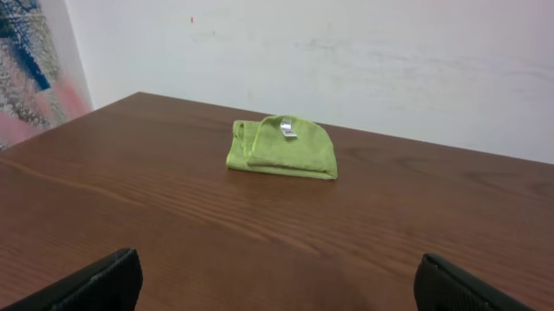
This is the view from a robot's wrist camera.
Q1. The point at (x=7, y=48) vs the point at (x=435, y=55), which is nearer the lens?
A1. point at (x=435, y=55)

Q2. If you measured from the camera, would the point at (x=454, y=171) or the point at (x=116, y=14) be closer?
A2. point at (x=454, y=171)

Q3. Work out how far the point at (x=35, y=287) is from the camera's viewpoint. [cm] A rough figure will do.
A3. 27

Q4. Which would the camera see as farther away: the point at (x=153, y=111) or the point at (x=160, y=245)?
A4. point at (x=153, y=111)

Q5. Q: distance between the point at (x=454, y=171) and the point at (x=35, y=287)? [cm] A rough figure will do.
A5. 57

